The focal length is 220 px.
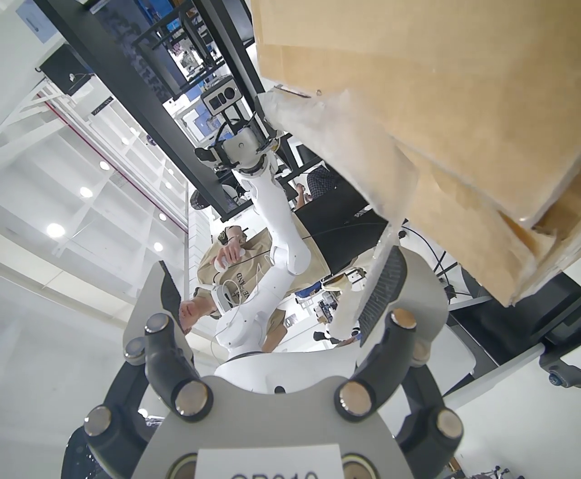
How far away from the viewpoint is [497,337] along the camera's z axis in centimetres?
56.6

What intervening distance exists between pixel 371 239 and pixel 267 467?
3.113ft

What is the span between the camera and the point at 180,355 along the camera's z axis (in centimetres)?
7.0

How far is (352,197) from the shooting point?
36.18 inches

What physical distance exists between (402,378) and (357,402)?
2.0 cm

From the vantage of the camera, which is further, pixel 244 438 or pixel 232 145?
pixel 232 145

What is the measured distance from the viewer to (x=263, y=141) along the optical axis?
35.7cm

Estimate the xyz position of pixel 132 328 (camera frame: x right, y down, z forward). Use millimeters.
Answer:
(-56, 32, 80)

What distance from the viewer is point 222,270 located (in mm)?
939

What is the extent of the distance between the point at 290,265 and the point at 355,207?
1.527 feet

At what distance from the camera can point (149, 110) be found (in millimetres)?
633

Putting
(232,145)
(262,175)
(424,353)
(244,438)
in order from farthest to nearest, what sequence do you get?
(262,175), (232,145), (424,353), (244,438)

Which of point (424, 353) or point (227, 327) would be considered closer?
point (424, 353)

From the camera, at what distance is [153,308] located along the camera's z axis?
0.283 ft

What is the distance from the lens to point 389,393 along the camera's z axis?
2.45 inches

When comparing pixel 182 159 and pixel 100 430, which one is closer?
pixel 100 430

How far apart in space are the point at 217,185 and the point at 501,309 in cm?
101.4

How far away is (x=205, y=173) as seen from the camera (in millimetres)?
819

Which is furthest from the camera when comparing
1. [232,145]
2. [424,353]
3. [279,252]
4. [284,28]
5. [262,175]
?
[279,252]

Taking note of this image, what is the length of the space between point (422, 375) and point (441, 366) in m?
0.495

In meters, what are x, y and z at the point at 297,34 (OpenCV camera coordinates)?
(0.009, -0.145, 0.140)

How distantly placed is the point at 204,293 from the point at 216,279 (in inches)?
3.65

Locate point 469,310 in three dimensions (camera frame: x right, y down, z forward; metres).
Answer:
(0.540, 0.198, 0.614)
